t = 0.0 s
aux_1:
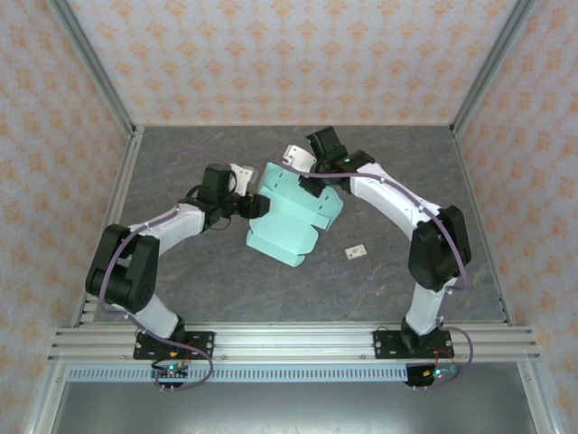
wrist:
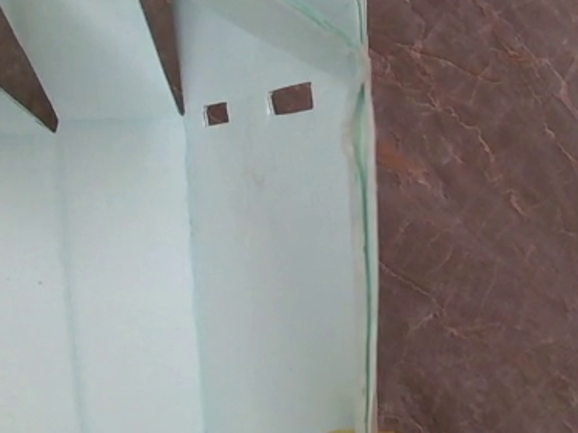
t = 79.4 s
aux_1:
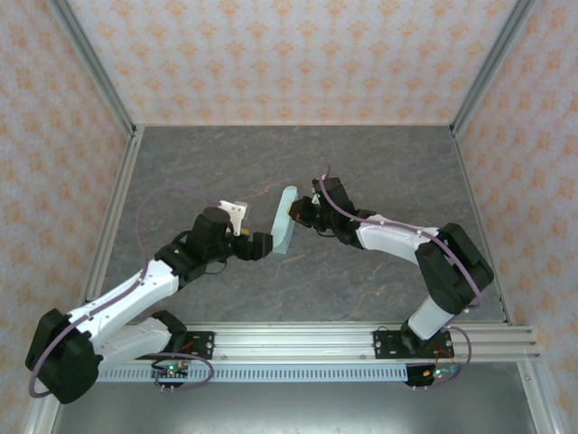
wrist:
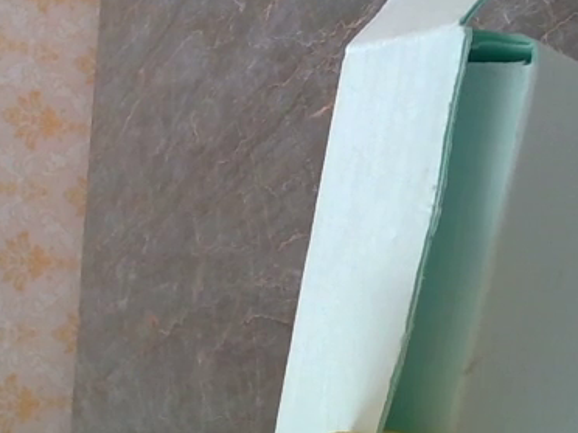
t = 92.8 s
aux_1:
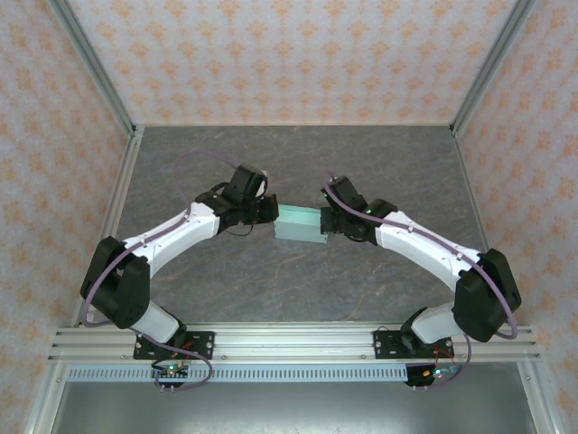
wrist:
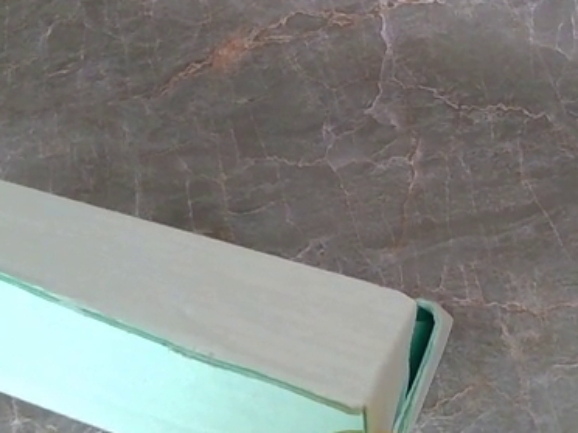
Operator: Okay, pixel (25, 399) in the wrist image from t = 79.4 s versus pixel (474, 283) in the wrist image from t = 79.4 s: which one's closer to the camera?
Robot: pixel (474, 283) in the wrist image from t = 79.4 s
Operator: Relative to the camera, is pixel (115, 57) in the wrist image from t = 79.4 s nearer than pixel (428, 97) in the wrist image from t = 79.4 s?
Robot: no
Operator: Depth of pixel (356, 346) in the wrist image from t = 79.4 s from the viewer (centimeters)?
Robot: 9.3 centimetres
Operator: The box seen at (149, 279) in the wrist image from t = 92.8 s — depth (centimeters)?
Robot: 11.7 centimetres
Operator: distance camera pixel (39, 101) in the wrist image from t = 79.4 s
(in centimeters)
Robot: 65.3 centimetres
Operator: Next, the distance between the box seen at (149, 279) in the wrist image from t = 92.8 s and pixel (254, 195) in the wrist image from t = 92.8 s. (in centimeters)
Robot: 11.9 centimetres
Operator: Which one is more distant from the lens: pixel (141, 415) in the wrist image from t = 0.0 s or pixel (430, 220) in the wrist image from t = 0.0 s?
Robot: pixel (430, 220) in the wrist image from t = 0.0 s
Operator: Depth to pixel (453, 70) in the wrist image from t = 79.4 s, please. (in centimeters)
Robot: 7.7 centimetres
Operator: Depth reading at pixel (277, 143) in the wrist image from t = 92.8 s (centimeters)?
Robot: 23.4 centimetres
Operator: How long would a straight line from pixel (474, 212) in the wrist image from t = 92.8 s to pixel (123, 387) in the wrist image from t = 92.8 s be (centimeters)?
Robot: 13.7 centimetres
